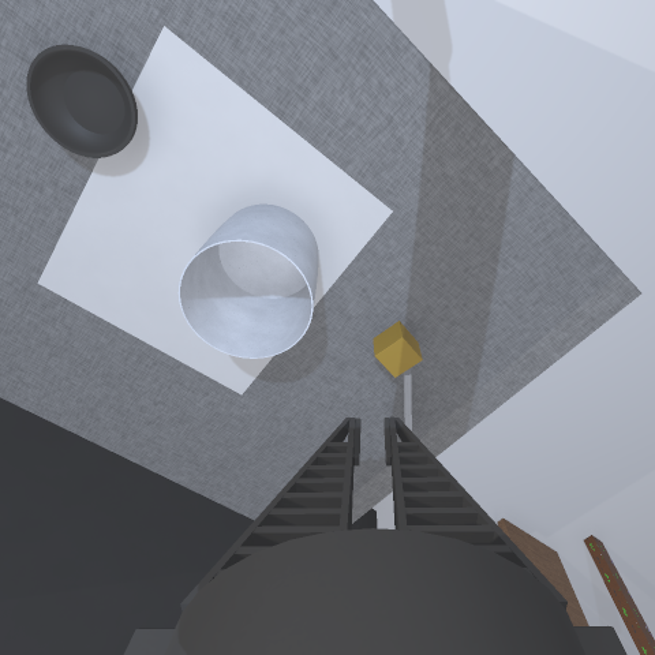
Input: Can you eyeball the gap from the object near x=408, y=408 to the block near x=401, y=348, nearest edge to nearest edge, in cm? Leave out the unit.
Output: 2
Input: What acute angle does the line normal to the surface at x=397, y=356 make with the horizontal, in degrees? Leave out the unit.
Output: 90
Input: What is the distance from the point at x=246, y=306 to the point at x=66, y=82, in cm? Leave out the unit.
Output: 29
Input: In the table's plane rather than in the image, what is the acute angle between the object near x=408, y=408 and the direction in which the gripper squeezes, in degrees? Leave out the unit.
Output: 87
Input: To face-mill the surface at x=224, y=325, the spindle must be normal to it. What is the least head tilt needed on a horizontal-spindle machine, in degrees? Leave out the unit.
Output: 0
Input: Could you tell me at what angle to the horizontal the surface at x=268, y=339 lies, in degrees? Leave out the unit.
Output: 90
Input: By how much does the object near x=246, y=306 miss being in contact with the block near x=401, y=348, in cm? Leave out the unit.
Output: 12
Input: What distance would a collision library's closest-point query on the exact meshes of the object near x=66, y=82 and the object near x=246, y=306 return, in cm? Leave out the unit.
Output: 12
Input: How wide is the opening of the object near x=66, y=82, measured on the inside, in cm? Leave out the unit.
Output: 9
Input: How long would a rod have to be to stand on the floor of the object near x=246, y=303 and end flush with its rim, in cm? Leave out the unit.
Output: 14
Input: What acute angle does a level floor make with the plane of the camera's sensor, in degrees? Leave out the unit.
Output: 30
